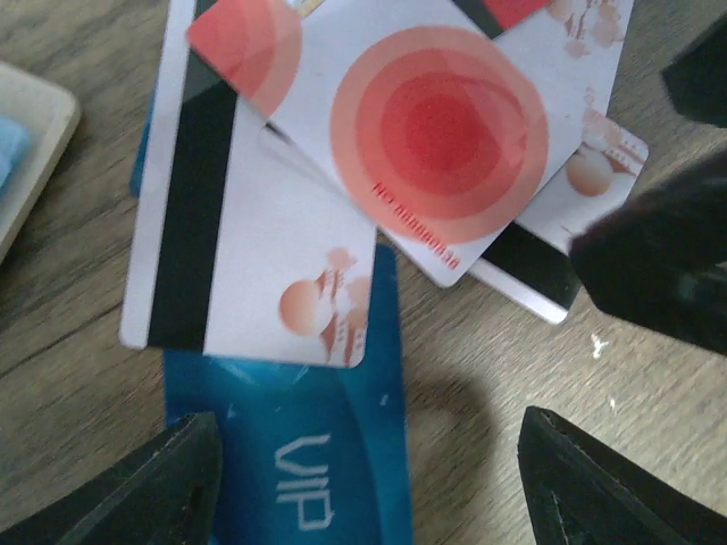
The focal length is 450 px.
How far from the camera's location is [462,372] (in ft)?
0.349

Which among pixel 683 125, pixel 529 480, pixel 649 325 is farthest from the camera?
pixel 683 125

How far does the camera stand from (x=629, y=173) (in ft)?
0.375

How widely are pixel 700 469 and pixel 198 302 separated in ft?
0.429

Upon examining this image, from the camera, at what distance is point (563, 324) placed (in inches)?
4.34

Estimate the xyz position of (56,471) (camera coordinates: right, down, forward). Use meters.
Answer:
(-0.067, 0.042, 0.095)

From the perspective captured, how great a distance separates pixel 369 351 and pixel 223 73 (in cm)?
7.3

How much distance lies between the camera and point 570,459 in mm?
72

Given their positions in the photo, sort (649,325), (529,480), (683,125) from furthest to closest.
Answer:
(683,125), (529,480), (649,325)

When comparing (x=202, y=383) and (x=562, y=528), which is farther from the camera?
(x=202, y=383)

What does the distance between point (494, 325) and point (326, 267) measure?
43 mm

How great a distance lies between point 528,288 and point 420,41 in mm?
67

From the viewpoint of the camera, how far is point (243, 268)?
102 mm

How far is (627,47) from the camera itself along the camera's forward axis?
4.65 inches

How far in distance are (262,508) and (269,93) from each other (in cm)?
9.5

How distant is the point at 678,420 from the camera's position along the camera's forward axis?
0.112 metres

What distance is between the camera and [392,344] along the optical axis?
0.343 ft

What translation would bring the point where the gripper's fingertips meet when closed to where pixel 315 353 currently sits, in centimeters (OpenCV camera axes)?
(-1.3, -1.7, 0.7)

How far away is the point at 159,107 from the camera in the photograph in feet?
0.335

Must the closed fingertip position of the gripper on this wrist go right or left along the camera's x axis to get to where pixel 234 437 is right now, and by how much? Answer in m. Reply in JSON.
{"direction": "left", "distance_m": 0.031}

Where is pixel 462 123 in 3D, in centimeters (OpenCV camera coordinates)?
(2.3, -3.8, 10.9)

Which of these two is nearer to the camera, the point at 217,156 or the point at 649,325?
the point at 649,325

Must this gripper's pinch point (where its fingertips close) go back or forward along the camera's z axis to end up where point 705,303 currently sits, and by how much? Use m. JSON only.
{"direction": "back", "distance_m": 0.038}

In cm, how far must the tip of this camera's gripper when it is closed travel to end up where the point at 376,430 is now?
0.8

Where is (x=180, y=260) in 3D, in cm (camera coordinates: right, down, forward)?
(-4.2, -0.4, 10.0)

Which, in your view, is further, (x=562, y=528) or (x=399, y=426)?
(x=399, y=426)

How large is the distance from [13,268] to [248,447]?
65 millimetres
